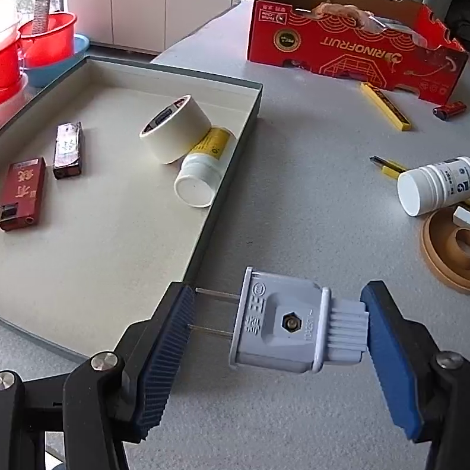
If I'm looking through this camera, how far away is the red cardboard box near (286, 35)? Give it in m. 0.432 m.
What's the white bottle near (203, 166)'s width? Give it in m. 0.031 m.
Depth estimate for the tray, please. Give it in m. 0.237 m.
